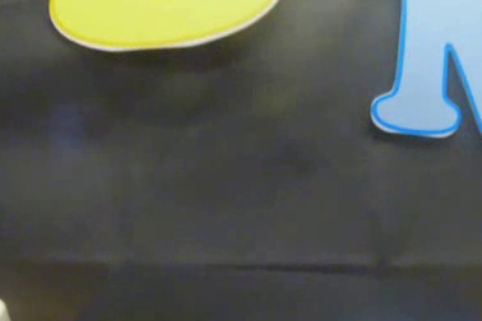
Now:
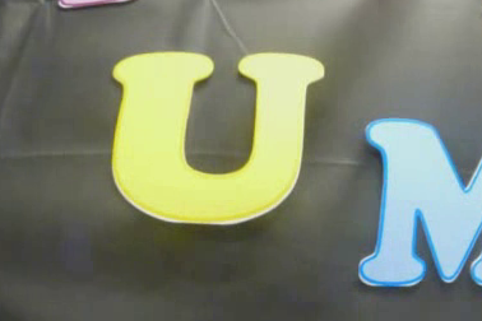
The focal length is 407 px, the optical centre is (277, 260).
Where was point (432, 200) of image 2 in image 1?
[467, 36]
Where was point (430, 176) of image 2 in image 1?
[463, 10]
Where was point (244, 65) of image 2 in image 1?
out of view
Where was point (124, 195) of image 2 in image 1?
[61, 31]
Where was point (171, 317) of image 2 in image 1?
[120, 179]
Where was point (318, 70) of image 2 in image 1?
out of view
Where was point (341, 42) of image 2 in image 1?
out of view
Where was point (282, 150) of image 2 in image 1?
out of view
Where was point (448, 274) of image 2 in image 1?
out of view
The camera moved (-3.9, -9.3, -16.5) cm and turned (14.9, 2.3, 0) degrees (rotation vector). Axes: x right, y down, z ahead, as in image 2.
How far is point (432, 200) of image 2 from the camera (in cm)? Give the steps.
In image 1: (467, 36)
Lens distortion: too large to triangulate
Depth by eye ≈ 66.7 cm
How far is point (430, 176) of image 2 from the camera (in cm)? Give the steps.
In image 1: (463, 10)
Lens distortion: too large to triangulate
Depth by eye ≈ 66.6 cm
